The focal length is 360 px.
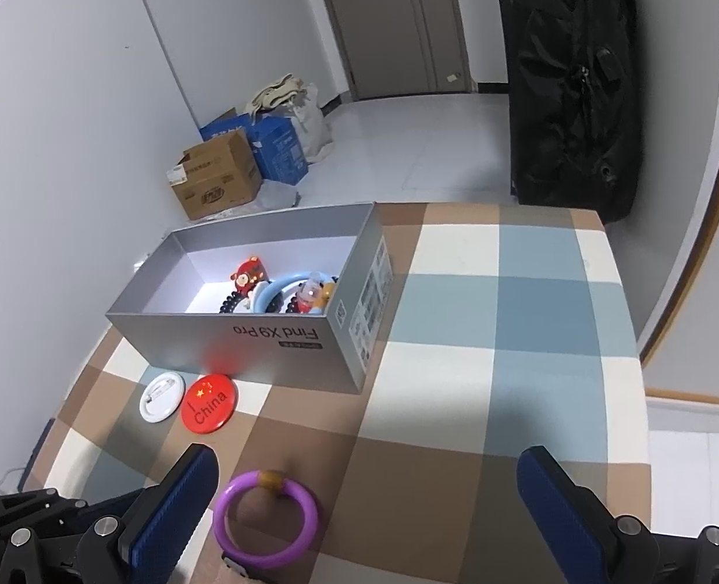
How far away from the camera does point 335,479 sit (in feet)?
0.52

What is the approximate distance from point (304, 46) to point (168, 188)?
4.669ft

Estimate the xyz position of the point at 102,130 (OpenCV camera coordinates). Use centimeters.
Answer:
(-80.4, -54.8, 83.4)

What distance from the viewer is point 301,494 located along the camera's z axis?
0.14m

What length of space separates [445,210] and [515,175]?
0.843 feet

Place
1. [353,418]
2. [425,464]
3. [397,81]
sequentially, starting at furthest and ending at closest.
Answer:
[397,81], [353,418], [425,464]

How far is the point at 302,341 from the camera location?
16.6 centimetres

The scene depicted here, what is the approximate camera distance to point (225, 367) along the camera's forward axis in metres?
0.21

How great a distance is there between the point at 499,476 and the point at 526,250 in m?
0.17

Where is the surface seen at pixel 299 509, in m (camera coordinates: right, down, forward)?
(-0.030, 0.104, 0.148)

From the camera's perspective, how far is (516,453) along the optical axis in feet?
0.47

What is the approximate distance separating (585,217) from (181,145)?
1.34 m

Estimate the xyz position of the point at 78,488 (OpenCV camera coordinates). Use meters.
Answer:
(-0.215, 0.136, 0.177)

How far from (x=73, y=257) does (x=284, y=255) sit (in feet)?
3.16

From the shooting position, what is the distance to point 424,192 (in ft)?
3.86

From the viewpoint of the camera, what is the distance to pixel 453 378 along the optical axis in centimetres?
18.3

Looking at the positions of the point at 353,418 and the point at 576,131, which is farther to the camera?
the point at 576,131

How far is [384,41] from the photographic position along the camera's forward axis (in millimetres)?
1978

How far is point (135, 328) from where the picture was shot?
0.684 ft

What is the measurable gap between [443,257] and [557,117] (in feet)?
0.85

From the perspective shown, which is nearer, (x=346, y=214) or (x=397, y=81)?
(x=346, y=214)

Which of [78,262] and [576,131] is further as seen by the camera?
[78,262]

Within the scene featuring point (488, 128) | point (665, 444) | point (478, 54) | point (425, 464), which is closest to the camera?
point (425, 464)
